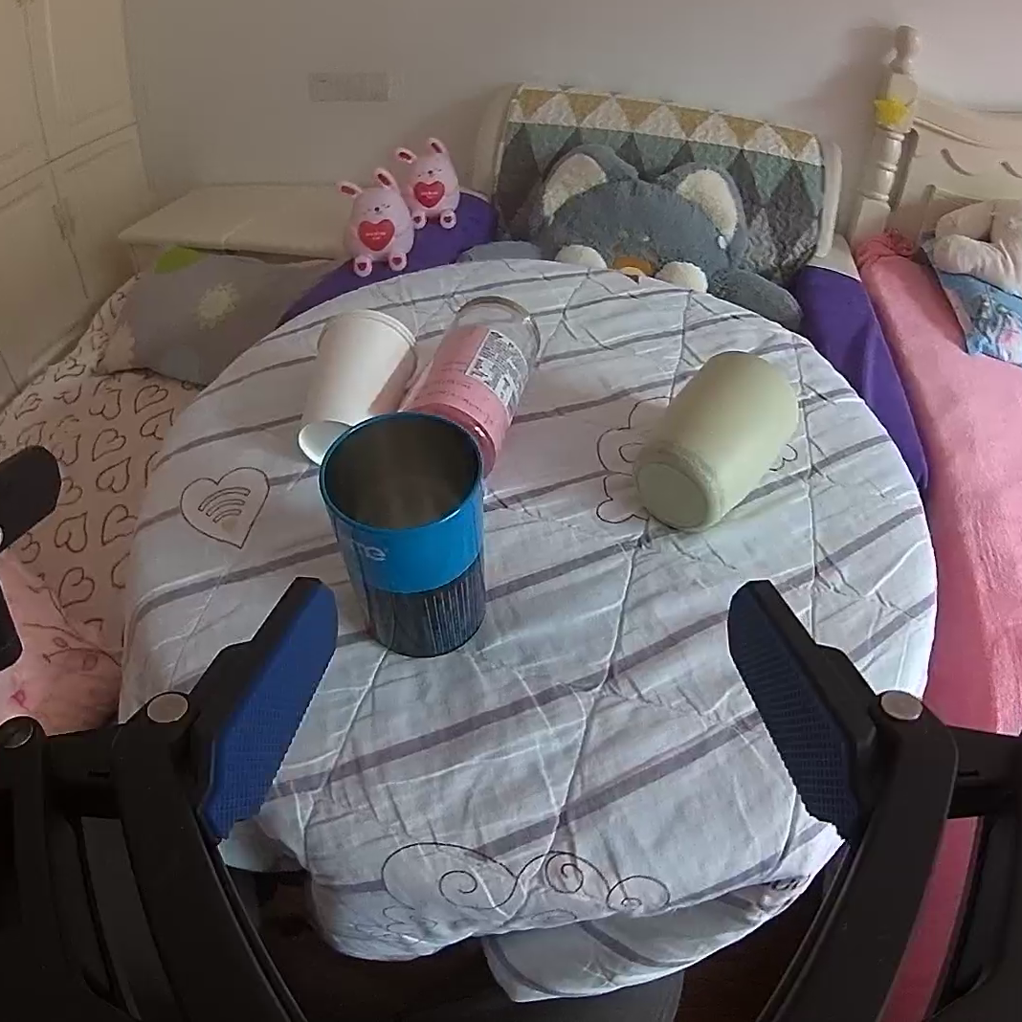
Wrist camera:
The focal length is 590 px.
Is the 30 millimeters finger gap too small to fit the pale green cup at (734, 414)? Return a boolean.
true
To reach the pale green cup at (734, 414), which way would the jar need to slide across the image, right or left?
right
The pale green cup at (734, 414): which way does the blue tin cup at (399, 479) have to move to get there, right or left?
right
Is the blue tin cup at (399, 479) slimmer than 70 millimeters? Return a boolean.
true
